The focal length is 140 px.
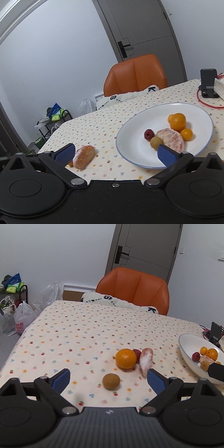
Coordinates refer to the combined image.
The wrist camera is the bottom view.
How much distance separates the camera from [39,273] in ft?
4.760

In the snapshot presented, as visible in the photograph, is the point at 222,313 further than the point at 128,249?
No

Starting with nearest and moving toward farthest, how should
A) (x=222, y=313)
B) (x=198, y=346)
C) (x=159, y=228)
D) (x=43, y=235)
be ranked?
(x=198, y=346)
(x=222, y=313)
(x=43, y=235)
(x=159, y=228)

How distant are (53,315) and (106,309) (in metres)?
0.204

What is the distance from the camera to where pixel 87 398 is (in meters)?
0.185

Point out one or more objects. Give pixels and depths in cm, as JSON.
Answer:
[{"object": "brown round fruit", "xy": [111, 380], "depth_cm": 20.1}, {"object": "peeled citrus segment", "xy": [146, 361], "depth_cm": 24.1}, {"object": "table", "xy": [77, 329], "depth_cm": 34.2}, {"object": "small red fruit", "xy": [137, 352], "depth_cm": 27.0}]

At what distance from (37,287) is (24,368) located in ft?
5.697

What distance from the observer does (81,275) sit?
61.98 inches

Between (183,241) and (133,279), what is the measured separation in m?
1.289

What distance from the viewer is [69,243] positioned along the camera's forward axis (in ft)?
4.331

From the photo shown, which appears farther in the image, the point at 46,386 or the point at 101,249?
the point at 101,249

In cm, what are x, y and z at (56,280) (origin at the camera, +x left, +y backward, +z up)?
(72.0, -154.9, 71.5)

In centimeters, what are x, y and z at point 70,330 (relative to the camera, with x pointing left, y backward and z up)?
(10.4, -33.4, 1.5)

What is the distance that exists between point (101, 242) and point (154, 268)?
0.775 m

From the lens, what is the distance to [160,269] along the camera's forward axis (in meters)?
1.628

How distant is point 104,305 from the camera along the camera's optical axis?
1.755ft

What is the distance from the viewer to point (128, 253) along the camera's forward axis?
4.838 ft

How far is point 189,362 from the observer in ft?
0.880
